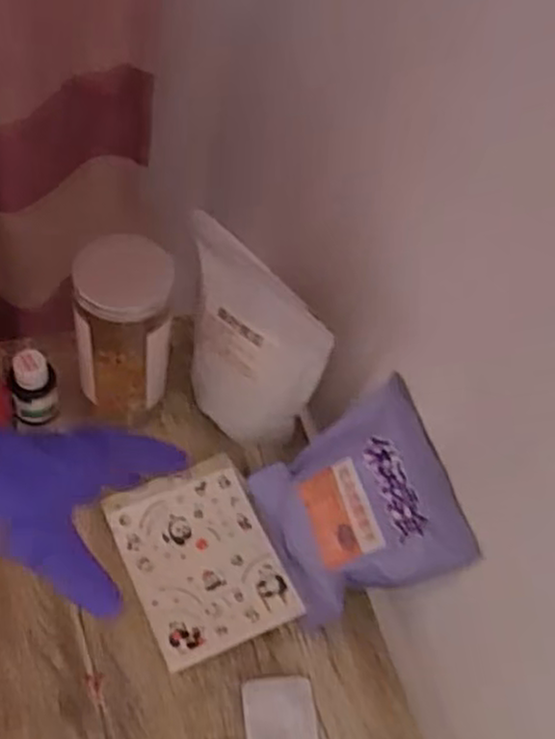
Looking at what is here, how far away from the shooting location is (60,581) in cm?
37.8

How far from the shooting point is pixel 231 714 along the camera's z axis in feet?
1.941

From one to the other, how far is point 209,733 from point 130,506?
21.0 cm

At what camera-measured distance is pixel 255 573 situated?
0.659m

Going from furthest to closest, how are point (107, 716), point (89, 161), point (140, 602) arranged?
point (89, 161)
point (140, 602)
point (107, 716)

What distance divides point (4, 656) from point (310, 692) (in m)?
0.260

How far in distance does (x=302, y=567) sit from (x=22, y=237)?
46.2 cm

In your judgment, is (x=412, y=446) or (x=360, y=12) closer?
(x=412, y=446)

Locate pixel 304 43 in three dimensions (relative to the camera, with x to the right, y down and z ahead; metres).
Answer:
(0.021, -0.298, 0.731)

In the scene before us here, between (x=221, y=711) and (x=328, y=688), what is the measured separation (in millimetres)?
95

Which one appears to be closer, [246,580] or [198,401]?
[246,580]

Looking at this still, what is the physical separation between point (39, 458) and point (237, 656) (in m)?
0.338

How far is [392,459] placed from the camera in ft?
2.012

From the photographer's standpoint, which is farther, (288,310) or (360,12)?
(360,12)

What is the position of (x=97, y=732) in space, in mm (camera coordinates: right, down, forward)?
(-144, 294, 561)

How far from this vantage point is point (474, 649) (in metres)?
1.030

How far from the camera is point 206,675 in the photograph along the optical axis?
605 millimetres

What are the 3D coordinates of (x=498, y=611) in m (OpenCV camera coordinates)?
(0.298, 0.334, 1.036)

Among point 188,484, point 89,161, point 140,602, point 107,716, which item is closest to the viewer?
point 107,716

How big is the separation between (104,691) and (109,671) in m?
0.017

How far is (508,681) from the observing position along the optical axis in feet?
3.328

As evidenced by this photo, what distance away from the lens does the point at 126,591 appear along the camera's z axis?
63.2cm

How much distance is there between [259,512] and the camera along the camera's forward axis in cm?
69.0
